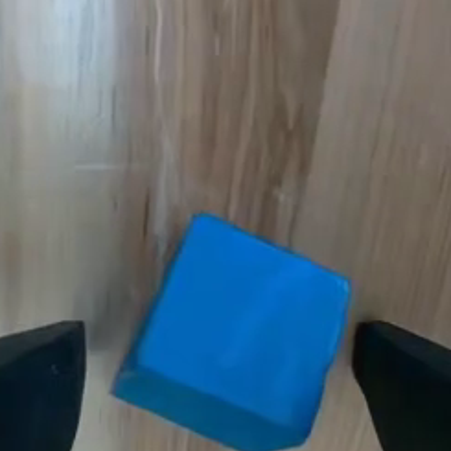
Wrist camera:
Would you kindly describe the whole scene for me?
A blue cube rests on a wooden surface with visible grain. Two black gripper fingers reach in from the lower left and lower right, one on either side of the cube.
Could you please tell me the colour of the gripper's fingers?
The gripper's fingers are black.
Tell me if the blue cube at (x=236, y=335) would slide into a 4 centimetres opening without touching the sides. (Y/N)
Y
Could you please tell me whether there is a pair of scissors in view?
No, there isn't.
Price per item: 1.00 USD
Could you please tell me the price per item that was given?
The price per item is 1.00 USD.
